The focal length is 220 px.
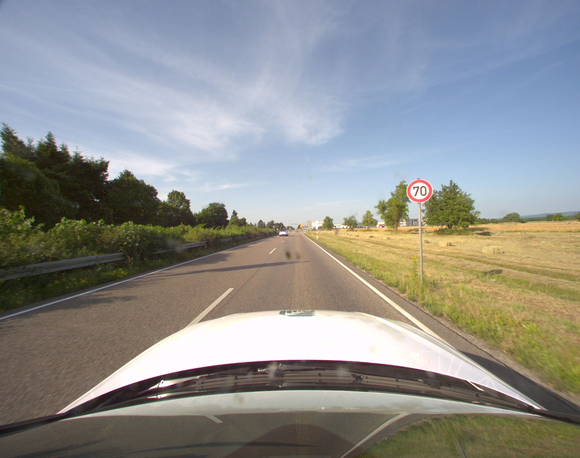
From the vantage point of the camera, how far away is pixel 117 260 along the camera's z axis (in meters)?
7.99

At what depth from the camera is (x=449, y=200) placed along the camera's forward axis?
28.5m

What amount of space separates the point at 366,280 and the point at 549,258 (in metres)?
11.4

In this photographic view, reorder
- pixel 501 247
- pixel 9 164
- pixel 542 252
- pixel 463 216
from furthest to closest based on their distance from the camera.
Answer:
1. pixel 463 216
2. pixel 9 164
3. pixel 501 247
4. pixel 542 252

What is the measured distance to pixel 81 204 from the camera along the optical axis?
2757 cm

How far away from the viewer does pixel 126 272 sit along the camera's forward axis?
7.21 meters

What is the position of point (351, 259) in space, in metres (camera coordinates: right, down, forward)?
(2.71, 1.48, 10.17)

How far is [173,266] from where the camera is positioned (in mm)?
9260

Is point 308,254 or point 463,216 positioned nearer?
point 308,254

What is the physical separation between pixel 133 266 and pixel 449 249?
63.6ft

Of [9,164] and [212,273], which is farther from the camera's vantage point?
[9,164]

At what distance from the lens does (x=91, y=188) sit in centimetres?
3038

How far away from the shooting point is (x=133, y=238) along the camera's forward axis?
27.5ft

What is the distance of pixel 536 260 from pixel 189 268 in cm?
1595

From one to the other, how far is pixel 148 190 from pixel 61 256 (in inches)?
1313

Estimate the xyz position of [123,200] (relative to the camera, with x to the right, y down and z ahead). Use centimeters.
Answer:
(-2474, -392, 3155)

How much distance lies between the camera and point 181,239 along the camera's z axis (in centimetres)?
1203

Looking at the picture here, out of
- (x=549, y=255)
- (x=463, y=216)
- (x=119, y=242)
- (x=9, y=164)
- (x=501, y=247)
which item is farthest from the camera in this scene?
(x=463, y=216)

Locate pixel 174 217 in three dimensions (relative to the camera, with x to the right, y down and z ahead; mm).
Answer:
(-25119, -2229, 45579)

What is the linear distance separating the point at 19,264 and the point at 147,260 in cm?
382

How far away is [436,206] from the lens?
104 ft

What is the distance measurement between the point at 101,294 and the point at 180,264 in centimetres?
462
